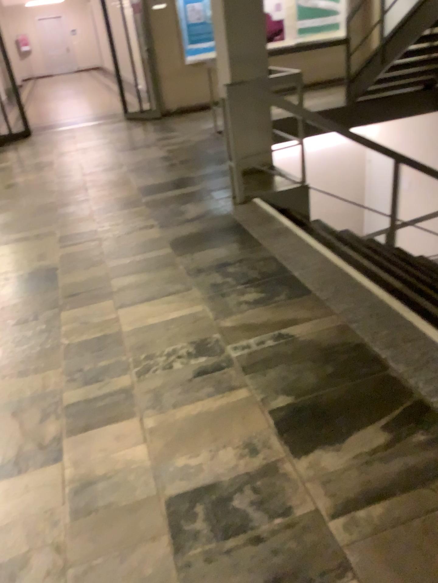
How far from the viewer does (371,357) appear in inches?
81.3

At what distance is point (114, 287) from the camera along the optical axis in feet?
9.62

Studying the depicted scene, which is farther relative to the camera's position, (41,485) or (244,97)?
(244,97)

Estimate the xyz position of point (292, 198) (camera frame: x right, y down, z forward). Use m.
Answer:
(0.65, -0.76, 4.18)

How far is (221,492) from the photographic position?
1566 millimetres

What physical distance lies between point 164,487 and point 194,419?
12.5 inches

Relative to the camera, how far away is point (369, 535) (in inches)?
54.1

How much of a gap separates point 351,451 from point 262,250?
1715 mm

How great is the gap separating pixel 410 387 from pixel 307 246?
140 cm

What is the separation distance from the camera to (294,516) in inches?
57.2

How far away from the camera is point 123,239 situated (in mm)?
3600

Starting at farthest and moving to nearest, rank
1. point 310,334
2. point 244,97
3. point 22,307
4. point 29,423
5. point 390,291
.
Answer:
point 244,97 → point 22,307 → point 390,291 → point 310,334 → point 29,423

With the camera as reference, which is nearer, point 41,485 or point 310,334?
point 41,485

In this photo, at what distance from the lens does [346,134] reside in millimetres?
4266

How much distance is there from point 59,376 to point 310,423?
1174mm

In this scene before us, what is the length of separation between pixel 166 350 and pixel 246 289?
2.18 feet

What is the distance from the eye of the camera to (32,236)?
3900 millimetres

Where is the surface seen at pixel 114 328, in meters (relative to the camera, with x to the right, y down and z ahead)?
(-0.55, 0.23, 2.52)

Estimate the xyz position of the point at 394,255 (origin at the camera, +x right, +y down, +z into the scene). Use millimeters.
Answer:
(1286, -219, 3473)

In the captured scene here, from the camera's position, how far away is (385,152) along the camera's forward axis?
427 cm

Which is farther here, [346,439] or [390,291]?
[390,291]

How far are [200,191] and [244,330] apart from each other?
2.29 metres

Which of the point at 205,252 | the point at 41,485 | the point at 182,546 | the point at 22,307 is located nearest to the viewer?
the point at 182,546
